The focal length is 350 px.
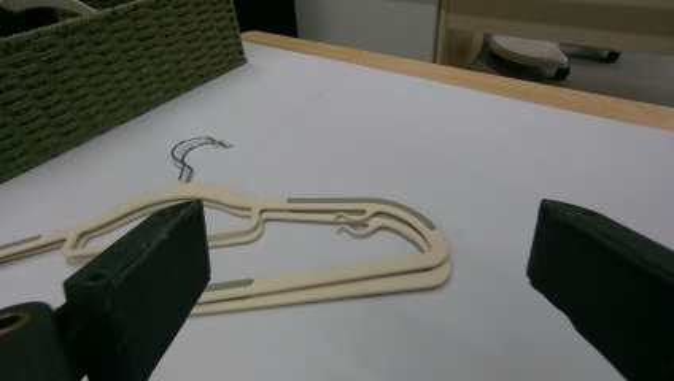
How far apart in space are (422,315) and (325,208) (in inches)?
4.36

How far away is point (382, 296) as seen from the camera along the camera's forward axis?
22.0 cm

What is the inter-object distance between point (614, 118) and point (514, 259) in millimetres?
256

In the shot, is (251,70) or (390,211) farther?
(251,70)

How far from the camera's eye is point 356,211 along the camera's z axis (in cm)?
27.5

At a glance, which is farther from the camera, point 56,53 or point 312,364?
point 56,53

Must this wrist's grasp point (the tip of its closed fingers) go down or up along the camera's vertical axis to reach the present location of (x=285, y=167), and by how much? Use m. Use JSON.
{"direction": "up", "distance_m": 0.031}

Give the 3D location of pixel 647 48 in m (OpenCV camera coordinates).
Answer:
(0.975, -0.448, 1.072)

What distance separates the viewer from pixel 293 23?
4.939 feet

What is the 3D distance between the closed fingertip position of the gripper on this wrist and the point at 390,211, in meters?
0.159

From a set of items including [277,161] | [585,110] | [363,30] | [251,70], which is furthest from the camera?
[363,30]

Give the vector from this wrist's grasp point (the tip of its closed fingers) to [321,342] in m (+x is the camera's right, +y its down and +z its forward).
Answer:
(-0.017, 0.080, 0.089)

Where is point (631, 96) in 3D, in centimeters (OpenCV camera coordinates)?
(124.1, -40.0, 143.4)

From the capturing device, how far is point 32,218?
1.008 ft

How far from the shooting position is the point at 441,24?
1378mm

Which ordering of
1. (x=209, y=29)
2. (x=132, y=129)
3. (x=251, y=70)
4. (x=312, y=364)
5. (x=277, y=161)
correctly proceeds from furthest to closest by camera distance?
(x=251, y=70)
(x=209, y=29)
(x=132, y=129)
(x=277, y=161)
(x=312, y=364)

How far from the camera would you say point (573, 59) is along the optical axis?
172.3cm

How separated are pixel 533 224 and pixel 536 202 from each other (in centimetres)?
2.5

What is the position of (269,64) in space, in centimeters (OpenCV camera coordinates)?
(-10.1, -19.4, 52.5)

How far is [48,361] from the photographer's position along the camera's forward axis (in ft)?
0.159

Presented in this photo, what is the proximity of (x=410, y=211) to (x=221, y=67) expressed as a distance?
1.247 ft

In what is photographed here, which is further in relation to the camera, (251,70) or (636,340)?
(251,70)

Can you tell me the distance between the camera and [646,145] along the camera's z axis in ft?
1.002

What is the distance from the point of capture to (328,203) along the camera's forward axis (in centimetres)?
28.2

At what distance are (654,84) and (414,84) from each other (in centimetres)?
168.6

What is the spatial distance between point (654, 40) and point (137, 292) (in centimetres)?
149.4

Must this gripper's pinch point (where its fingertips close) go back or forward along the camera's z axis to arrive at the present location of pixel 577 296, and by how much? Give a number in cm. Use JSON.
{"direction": "back", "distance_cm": 3.3}
